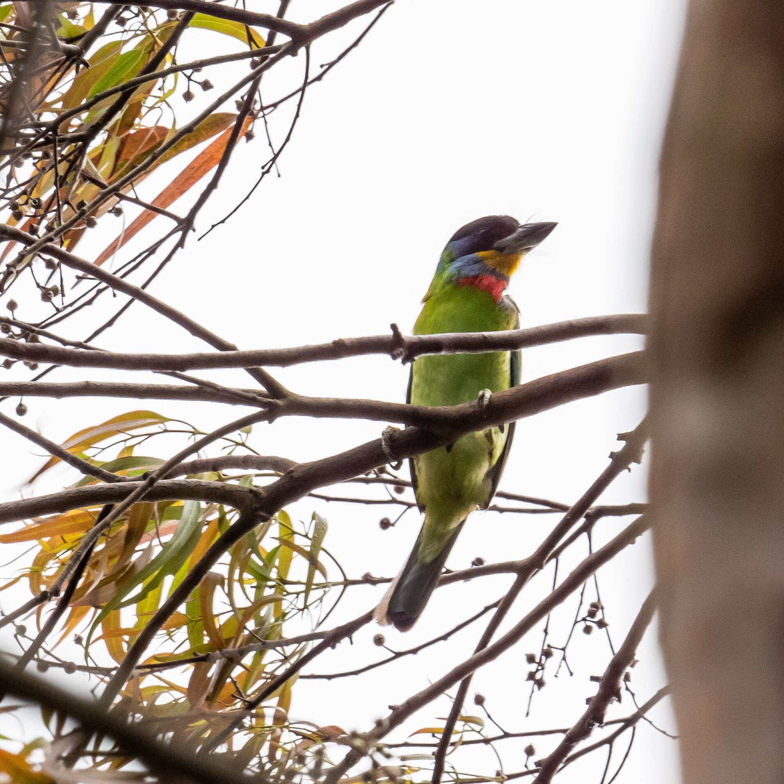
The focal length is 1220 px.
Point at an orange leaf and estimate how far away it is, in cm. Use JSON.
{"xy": [175, 189], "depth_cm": 55.6}
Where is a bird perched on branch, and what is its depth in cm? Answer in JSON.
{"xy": [456, 384], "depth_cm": 66.0}
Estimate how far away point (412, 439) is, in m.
0.48
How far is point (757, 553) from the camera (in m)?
0.29
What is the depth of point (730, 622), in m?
0.29
